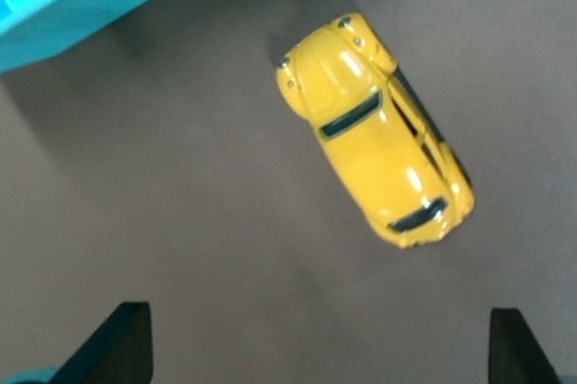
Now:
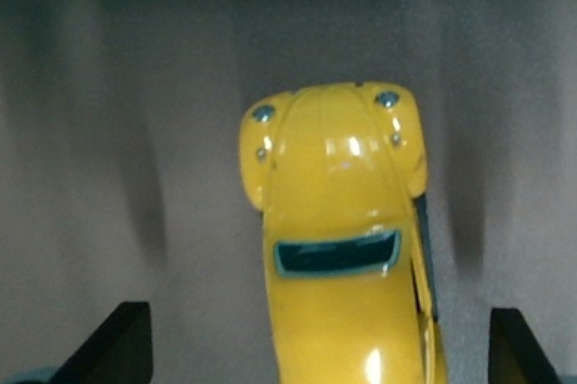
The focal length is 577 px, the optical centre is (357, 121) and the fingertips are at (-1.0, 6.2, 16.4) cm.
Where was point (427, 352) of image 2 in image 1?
[431, 150]
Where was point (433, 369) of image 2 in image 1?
[441, 160]
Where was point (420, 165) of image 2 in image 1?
[379, 50]
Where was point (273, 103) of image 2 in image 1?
[287, 55]
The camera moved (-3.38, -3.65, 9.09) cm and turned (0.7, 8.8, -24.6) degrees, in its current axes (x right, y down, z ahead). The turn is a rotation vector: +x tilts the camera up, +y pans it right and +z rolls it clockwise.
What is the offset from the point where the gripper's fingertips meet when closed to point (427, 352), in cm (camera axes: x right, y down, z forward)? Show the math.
Match in image 1: (431, 150)
Lens distortion: small
Corrected for the turn = (431, 150) rotated by (-0.7, -8.8, 24.6) degrees = (325, 166)
Shift in y = 166 - 352 = -186 px
Pixels from centre = 166 - 121 = 45 px
Depth = (focal length * move down - pixels from centre * move ahead) / shift = (577 * (-3.65) - 45 * 9.09) / (-186) = (-2106.05 - 409.05) / (-186) = -2515.1 / (-186) = 13.5 cm
Right of the camera = (x - centre x) * depth / focal length = (427 - 357) * 13.5 / 577 = 1.6 cm
Down from the camera = (y - centre y) * depth / focal length = (352 - 121) * 13.5 / 577 = 5.4 cm
Offset = (right, down, depth) - fingertips = (1.6, 5.4, 13.5) - (-1.0, 6.2, 16.4) = (2.6, -0.8, -2.9) cm
Between the fingers? maybe
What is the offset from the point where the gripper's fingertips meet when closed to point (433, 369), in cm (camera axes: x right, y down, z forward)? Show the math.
Match in image 1: (441, 160)
Lens distortion: small
Corrected for the turn = (441, 160) rotated by (-0.7, -8.8, 24.6) degrees = (329, 179)
Shift in y = 179 - 369 = -190 px
Pixels from centre = 179 - 121 = 58 px
Depth = (focal length * move down - pixels from centre * move ahead) / shift = (577 * (-3.65) - 58 * 9.09) / (-190) = (-2106.05 - 527.22) / (-190) = -2633.27 / (-190) = 13.9 cm
Right of the camera = (x - centre x) * depth / focal length = (433 - 357) * 13.9 / 577 = 1.8 cm
Down from the camera = (y - centre y) * depth / focal length = (369 - 121) * 13.9 / 577 = 6.0 cm
Offset = (right, down, depth) - fingertips = (1.8, 6.0, 13.9) - (-1.0, 6.2, 16.4) = (2.8, -0.2, -2.5) cm
Between the fingers? maybe
